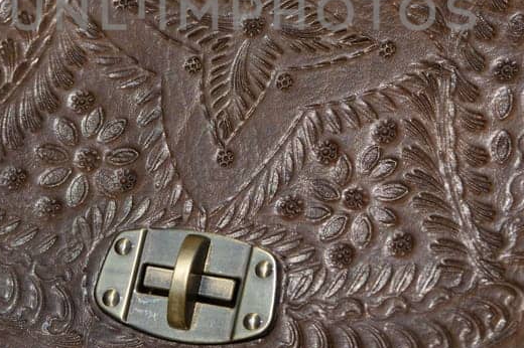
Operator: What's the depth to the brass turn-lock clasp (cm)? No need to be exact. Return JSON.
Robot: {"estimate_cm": 59}
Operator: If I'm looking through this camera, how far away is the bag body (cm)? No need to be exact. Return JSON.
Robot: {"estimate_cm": 61}
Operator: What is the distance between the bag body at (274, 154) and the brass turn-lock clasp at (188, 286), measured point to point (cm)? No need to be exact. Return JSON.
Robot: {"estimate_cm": 5}
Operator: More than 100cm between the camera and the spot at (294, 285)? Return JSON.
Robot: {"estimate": false}
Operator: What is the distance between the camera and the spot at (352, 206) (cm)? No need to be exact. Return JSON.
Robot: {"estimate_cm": 60}
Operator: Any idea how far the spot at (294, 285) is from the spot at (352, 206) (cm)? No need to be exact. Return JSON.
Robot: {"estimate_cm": 3}
